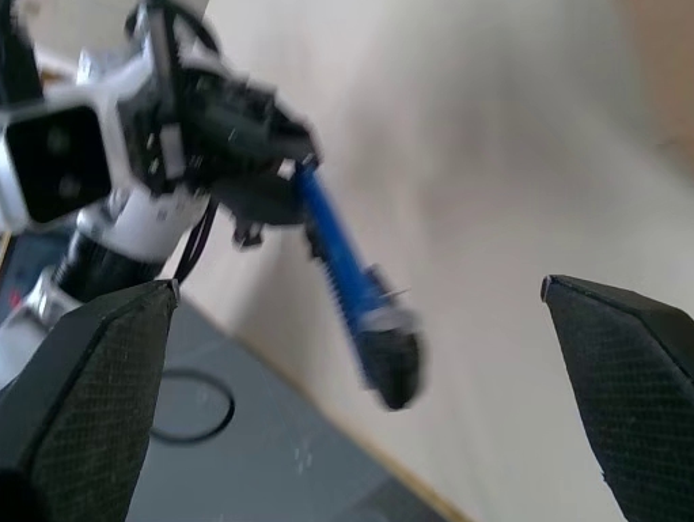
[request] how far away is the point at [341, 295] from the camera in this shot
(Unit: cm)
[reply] The camera is 17.5 cm from the point at [341, 295].
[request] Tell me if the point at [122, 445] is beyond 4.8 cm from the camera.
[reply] Yes
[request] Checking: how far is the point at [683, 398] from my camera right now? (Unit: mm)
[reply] That's 65 mm.
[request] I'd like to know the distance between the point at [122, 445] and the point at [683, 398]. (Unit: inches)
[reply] I get 2.9 in.
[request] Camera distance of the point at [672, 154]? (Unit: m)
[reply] It's roughly 0.174 m from the lens.
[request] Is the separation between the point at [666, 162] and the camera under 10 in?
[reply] Yes
